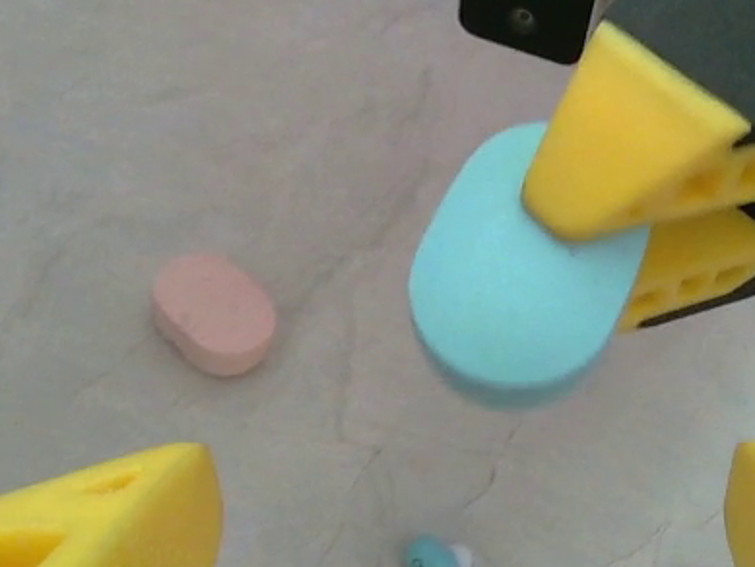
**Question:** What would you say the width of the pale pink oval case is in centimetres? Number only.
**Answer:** 5.9

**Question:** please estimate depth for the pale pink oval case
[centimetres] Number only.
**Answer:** 32.8

